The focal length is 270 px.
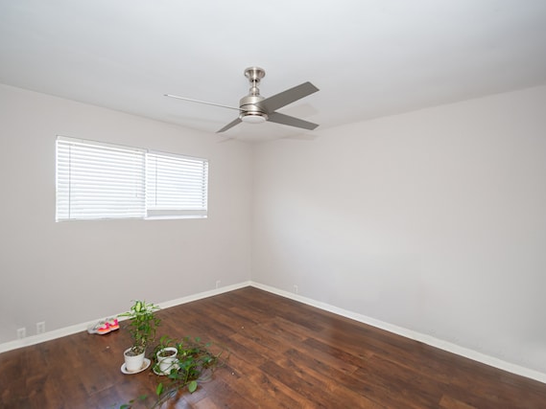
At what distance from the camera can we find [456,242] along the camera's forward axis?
9.57 ft

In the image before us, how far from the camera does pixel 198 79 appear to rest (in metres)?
2.43

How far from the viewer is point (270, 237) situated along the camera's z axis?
4766 millimetres

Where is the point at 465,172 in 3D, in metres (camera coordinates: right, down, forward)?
(2.03, -0.33, 2.86)

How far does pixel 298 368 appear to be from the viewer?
2531mm

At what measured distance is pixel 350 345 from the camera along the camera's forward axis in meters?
2.99

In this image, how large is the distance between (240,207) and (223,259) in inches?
38.4

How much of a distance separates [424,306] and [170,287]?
3359 mm

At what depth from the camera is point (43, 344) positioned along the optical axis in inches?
109

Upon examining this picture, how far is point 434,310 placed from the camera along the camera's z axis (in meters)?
3.04

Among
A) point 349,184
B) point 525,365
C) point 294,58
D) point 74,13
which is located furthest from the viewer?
point 349,184

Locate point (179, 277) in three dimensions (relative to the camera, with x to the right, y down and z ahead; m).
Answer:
(-1.42, 1.11, 4.03)

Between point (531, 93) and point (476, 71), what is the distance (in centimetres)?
77

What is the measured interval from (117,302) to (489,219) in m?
4.36

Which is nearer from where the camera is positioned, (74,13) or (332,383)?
(74,13)

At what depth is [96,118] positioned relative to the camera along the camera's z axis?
318cm

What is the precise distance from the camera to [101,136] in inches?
127

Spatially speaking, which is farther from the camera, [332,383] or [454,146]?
[454,146]

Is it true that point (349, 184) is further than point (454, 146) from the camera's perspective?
Yes

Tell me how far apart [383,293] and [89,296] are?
3.61 metres

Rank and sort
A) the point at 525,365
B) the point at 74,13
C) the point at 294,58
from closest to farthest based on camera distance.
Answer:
the point at 74,13 < the point at 294,58 < the point at 525,365

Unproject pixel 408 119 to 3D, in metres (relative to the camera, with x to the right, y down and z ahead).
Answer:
(1.62, -1.03, 3.24)

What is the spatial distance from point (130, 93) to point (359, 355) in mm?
3639
